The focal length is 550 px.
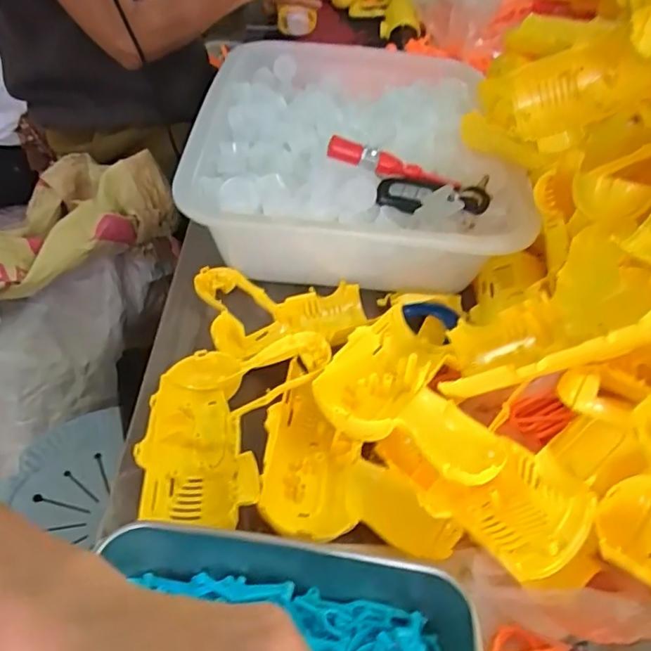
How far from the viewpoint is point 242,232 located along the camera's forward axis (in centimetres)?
42.0

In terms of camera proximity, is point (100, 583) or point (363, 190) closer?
point (100, 583)

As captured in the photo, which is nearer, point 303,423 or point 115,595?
point 115,595

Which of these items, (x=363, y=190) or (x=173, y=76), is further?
(x=173, y=76)

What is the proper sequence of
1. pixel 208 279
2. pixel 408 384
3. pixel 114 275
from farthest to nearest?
pixel 114 275 → pixel 208 279 → pixel 408 384

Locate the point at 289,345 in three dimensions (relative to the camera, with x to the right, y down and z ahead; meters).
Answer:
(-0.025, 0.014, 0.393)

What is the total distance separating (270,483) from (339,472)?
0.165 ft

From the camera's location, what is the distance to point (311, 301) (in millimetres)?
462

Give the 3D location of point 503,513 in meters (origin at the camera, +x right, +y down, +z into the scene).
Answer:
(0.103, 0.109, 0.319)

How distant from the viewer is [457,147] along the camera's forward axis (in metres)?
0.488

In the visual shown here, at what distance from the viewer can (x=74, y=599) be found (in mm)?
199

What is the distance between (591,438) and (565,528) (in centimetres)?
6.4

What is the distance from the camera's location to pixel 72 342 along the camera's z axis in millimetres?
721

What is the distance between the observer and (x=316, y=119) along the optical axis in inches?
20.83

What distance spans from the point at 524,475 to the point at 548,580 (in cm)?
5.5

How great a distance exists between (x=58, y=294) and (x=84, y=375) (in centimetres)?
11.3

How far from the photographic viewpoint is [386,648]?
28.3 centimetres

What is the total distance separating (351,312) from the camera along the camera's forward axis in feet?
1.495

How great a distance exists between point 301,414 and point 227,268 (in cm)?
16.0

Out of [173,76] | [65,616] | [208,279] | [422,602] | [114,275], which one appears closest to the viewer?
[65,616]

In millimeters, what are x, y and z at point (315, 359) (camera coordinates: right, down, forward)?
(-7, 24, 381)

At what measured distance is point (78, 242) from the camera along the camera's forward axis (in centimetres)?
65.1

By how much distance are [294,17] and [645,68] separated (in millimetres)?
629
